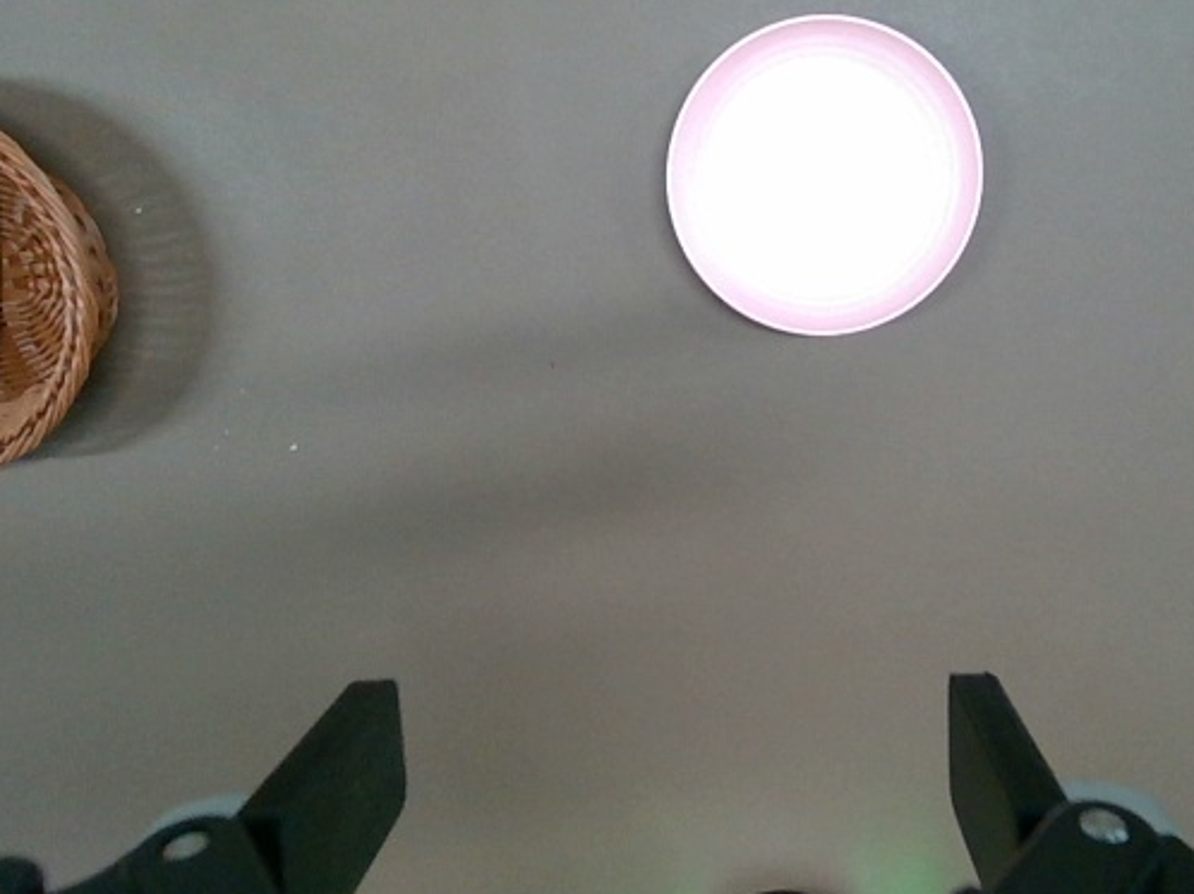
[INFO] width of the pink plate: 7.8 inches
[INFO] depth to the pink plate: 23.4 inches
